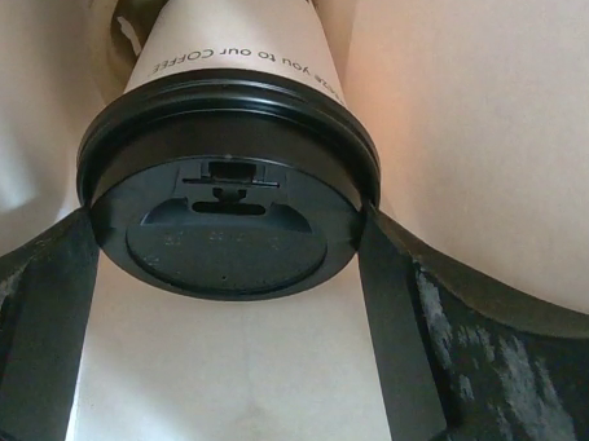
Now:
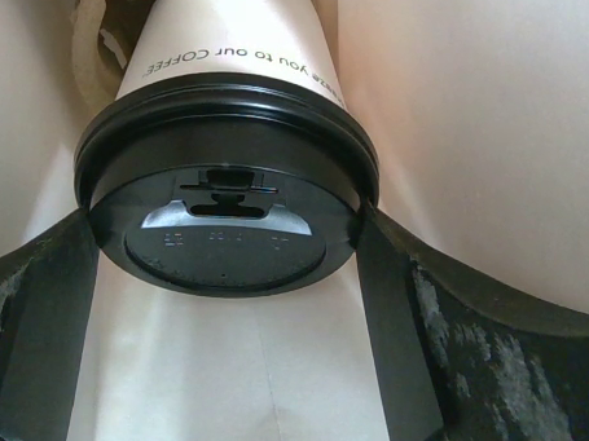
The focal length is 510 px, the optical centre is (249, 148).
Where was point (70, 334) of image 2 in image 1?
on the gripper
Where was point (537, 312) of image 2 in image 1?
on the gripper
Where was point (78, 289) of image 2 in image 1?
on the gripper
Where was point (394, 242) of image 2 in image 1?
on the gripper
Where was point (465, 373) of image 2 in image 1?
on the gripper
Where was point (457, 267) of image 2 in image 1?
on the gripper
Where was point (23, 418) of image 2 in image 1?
on the gripper
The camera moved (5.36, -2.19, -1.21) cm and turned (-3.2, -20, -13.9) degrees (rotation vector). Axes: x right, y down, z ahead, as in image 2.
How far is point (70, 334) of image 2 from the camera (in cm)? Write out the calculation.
Match in image 1: it moves with the camera, so can't triangulate
Depth ~ 11.7 cm
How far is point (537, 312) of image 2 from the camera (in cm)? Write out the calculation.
Match in image 1: it moves with the camera, so can't triangulate
Depth ~ 7.0 cm
